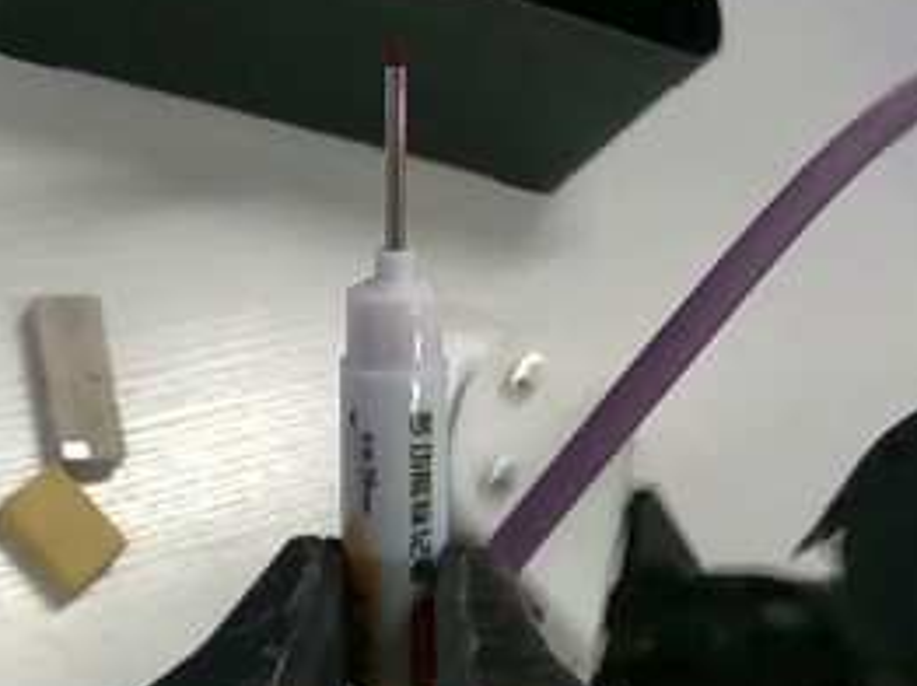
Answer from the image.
For a 4.6cm opening, is the tan eraser narrow enough? (Y/N) Y
What's the camera's distance to the marker at pixel (393, 337)? Reply in plain English. Roughly 14cm from the viewpoint.
If I'm looking through this camera, how far away is the tan eraser? Reply in plain English. 38cm or so.
